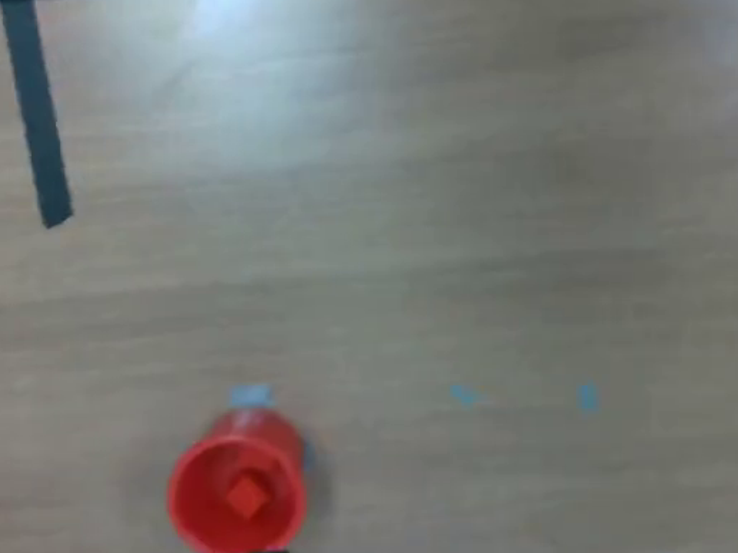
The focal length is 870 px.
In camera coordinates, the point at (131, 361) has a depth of 0.661 meters.
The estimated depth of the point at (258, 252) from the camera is 0.640 meters.
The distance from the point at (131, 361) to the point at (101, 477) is 0.099 meters.
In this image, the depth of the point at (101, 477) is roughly 0.683 meters.
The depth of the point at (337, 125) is 0.618 meters.
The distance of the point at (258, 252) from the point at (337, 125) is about 0.109 meters.
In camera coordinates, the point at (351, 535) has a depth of 0.688 meters.
